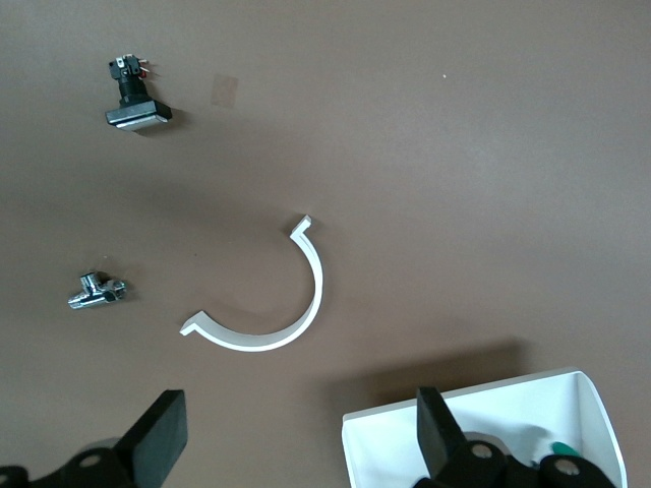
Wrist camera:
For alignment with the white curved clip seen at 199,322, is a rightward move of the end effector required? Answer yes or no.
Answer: No.
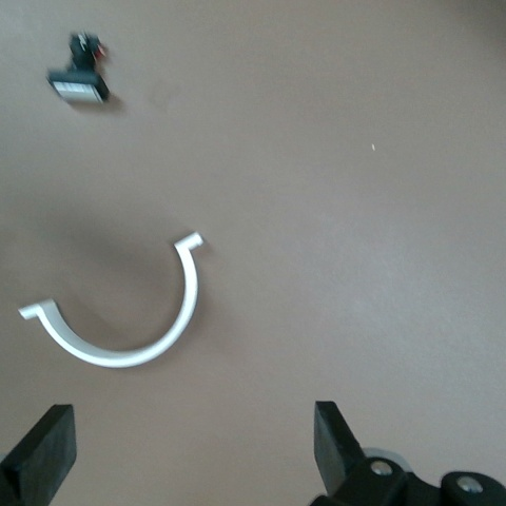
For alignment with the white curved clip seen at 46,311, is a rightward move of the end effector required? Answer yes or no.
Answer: No.
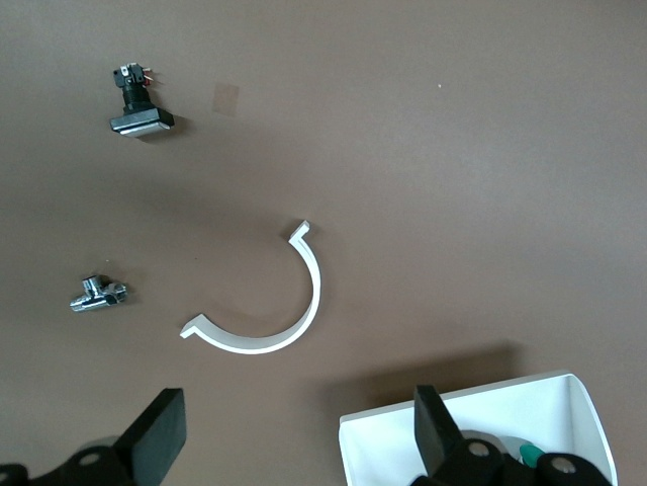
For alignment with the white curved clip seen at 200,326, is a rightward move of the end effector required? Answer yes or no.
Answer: No.
